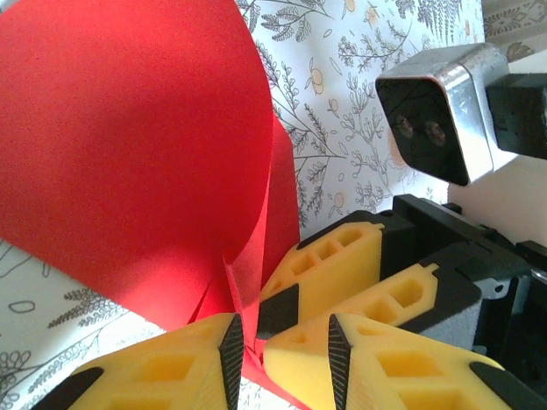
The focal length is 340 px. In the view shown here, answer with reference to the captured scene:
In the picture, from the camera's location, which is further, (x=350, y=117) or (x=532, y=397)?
(x=350, y=117)

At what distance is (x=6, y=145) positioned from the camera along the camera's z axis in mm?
85

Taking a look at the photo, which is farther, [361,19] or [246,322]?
[361,19]

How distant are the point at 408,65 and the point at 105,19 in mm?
99

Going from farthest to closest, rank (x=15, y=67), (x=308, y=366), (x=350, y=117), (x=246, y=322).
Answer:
1. (x=350, y=117)
2. (x=246, y=322)
3. (x=308, y=366)
4. (x=15, y=67)

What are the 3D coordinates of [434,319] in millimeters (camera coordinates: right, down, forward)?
(46, 33, 96)

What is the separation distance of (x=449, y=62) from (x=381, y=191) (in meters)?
0.145

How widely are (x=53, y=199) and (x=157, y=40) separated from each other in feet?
0.191

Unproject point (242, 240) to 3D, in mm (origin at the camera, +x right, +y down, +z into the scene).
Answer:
(-12, 14, 136)

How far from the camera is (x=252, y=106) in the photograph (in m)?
0.134

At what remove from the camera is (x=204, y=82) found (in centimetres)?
12.1

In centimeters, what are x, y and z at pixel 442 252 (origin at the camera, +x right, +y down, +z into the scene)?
(5.9, 1.7, 11.8)

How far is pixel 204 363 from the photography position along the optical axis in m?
0.065

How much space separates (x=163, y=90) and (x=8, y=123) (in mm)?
44

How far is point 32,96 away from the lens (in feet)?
0.290

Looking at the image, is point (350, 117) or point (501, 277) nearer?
point (501, 277)

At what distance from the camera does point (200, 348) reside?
70mm

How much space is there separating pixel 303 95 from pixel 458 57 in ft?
0.285

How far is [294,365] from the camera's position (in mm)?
108

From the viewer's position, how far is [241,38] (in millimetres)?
128

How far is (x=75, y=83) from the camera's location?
3.74 inches

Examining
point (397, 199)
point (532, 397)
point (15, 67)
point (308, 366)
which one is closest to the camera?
point (532, 397)

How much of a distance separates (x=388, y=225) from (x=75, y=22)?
0.131 metres
